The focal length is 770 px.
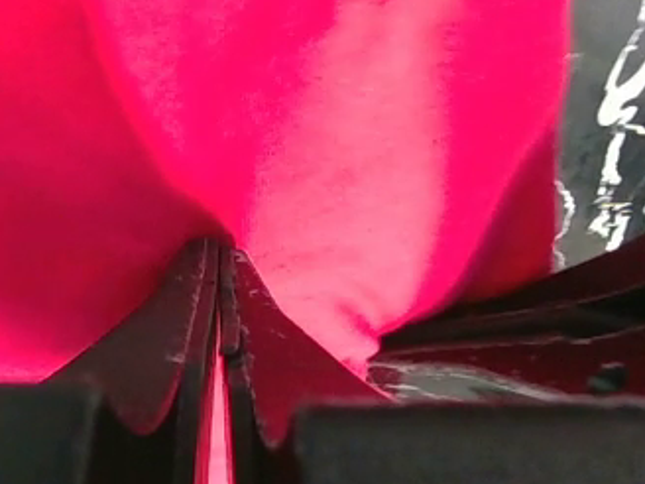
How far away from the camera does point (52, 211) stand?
12.4cm

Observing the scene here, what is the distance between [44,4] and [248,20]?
0.04 metres

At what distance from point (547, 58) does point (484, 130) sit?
2.1cm

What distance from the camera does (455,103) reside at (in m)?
0.17

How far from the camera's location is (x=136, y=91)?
0.12m

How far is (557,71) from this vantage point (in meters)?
0.18

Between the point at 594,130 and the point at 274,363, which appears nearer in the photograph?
the point at 274,363

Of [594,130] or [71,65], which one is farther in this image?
[594,130]

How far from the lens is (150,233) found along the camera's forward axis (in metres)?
0.14

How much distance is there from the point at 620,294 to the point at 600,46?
7.4 cm

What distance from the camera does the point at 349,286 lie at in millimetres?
183

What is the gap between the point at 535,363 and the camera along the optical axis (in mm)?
186

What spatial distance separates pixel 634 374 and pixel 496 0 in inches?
3.07

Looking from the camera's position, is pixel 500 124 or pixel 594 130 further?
pixel 594 130

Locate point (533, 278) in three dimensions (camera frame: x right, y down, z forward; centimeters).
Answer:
(5.3, 0.9, 20.5)

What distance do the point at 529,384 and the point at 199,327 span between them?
0.10 metres

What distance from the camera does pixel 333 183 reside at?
0.16 meters

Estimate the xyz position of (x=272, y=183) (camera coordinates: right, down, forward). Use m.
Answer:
(-0.010, -0.011, 0.148)

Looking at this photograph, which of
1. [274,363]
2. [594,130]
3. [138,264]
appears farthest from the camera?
[594,130]

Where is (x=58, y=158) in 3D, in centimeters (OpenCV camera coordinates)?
(-4.2, -1.3, 11.8)

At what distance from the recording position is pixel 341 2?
13.6cm

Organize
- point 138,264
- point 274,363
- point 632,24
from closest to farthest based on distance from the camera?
point 274,363 → point 138,264 → point 632,24
